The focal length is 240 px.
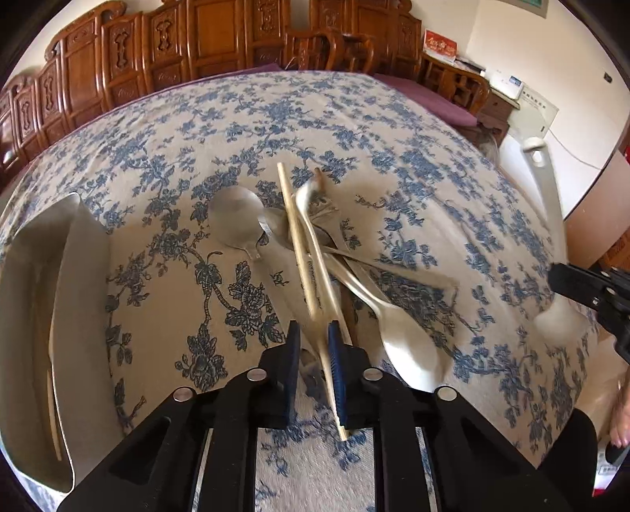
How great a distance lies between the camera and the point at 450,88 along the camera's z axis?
86.1 cm

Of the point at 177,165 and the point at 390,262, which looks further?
the point at 177,165

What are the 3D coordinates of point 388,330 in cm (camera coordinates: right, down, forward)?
(4.2, 3.5, 12.9)

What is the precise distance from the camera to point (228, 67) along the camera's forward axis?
77.6 cm

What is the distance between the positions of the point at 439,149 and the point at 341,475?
388 millimetres

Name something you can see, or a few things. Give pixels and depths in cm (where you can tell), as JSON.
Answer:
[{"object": "white organiser tray", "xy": [82, 275]}, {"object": "white plastic spoon", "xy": [409, 354], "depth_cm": 12.1}]

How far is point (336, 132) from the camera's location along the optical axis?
0.887ft

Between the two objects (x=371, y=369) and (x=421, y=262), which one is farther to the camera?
(x=421, y=262)

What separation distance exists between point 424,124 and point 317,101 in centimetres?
18.9

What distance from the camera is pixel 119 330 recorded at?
12.0 centimetres

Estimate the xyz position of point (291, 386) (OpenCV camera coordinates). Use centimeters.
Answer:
(-0.8, 4.1, 7.6)

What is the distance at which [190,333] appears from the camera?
0.422ft

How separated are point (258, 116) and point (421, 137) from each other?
9.48 inches

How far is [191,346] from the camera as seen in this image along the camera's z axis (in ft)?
0.410

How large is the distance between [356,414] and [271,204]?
6.51 inches

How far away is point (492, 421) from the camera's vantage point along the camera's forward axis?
11.0cm

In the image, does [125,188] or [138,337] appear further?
[125,188]

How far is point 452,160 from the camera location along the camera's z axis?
27.8 cm
